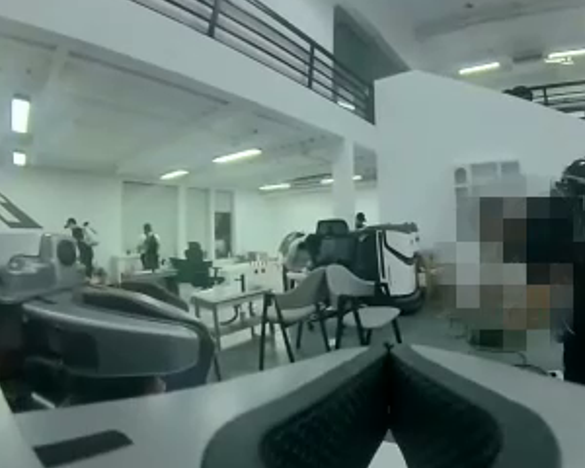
> Is the surface at (293, 90) further away from the camera than the surface at (258, 135)?
nope
> Is the surface at (305, 39) out past 7.9 m from the camera?
nope
> Could you tell me how far apart the surface at (293, 90) and the surface at (250, 353) really are, in m? Tell me briefly.
Around 3.62 m.
